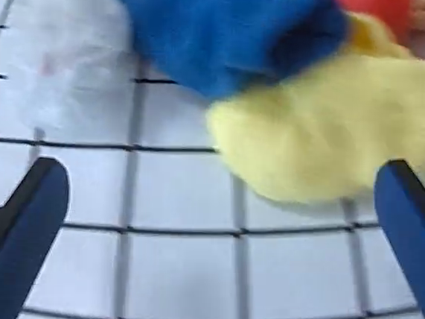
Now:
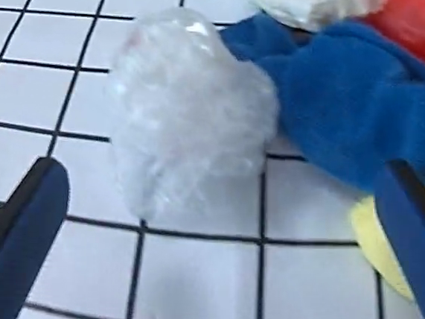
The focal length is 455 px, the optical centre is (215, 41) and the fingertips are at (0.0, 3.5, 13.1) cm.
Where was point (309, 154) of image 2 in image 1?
[173, 74]
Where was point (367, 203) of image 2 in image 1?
[216, 110]
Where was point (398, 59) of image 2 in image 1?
out of view
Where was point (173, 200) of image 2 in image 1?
[54, 113]
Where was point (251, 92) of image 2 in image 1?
[103, 16]
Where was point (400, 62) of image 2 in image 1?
out of view
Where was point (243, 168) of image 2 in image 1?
[100, 78]
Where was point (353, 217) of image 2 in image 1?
[211, 125]
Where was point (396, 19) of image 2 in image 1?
out of view
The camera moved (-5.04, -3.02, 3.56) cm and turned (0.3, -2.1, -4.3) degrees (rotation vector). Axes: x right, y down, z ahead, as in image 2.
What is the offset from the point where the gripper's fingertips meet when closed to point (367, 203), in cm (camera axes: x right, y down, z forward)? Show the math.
Same point in image 1: (216, 110)
Lens distortion: too large to triangulate
Depth by eye: about 15.4 cm
Right of the camera: about 5.6 cm
Down from the camera: about 6.0 cm
Offset = (right, down, depth) - fingertips = (5.6, 6.0, 15.4) - (0.0, 3.5, 13.1) = (5.6, 2.5, 2.3) cm
Between the fingers? no
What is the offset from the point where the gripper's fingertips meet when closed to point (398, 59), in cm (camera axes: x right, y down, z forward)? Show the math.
Same point in image 1: out of view, so can't triangulate
Depth by eye: about 16.3 cm
Right of the camera: about 7.0 cm
Down from the camera: about 0.7 cm
Offset = (right, down, depth) - fingertips = (7.0, 0.7, 16.3) - (0.0, 3.5, 13.1) = (7.0, -2.8, 3.2) cm
Between the fingers? no
